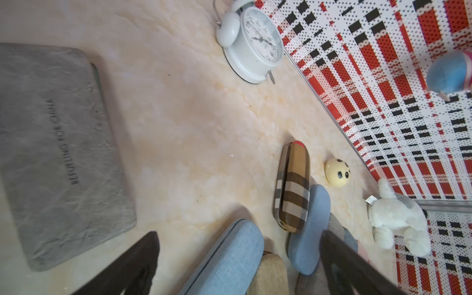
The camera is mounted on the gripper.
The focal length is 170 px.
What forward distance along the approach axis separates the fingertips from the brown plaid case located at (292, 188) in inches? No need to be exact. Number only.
6
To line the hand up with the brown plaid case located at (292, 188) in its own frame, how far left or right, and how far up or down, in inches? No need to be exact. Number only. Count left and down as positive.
[-4, 4]
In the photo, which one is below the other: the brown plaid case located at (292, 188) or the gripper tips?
the gripper tips
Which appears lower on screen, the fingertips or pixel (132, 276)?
pixel (132, 276)
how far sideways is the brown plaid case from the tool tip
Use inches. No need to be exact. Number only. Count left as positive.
-4
